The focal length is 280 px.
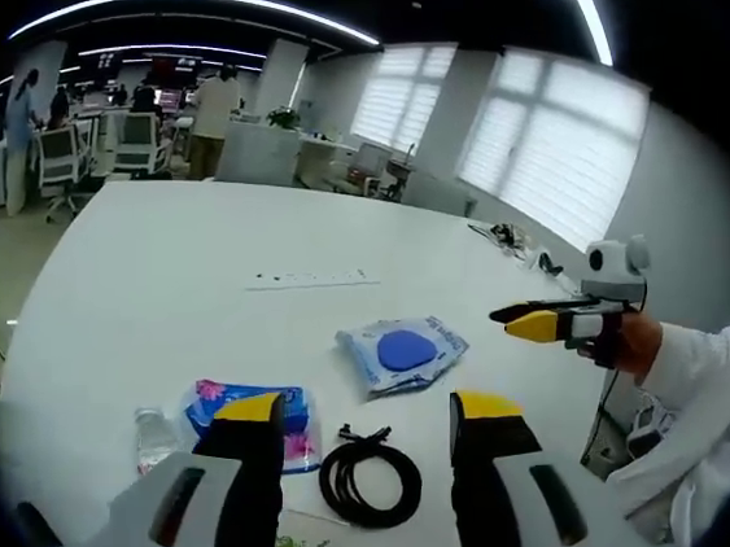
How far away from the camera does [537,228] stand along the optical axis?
6.807ft

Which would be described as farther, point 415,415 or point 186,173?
point 186,173

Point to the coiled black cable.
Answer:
(370, 480)

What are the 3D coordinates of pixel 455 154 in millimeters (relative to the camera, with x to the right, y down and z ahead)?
(999, -1313, 2707)

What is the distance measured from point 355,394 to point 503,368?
0.320m

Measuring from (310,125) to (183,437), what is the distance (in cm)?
624.4

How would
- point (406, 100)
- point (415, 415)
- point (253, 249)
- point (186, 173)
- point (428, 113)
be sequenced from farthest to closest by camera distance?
point (406, 100), point (428, 113), point (186, 173), point (253, 249), point (415, 415)

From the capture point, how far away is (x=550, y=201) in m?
1.948

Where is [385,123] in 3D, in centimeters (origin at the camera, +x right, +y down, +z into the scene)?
(30.2, -221.2, 360.8)

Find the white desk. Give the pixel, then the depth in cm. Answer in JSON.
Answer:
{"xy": [139, 305], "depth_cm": 30.7}

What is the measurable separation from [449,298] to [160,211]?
0.767 metres

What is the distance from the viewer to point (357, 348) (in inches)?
14.97

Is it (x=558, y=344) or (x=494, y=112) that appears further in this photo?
(x=494, y=112)

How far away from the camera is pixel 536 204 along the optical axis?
2.062m

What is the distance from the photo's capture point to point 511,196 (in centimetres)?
225.4

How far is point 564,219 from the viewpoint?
1857 millimetres

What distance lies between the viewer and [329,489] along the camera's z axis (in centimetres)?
20.4

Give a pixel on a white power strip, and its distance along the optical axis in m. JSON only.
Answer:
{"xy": [311, 279], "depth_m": 0.526}

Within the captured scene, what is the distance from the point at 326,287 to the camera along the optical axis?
0.520 m

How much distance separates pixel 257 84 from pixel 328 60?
1749 mm

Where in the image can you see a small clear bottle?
[152, 437]
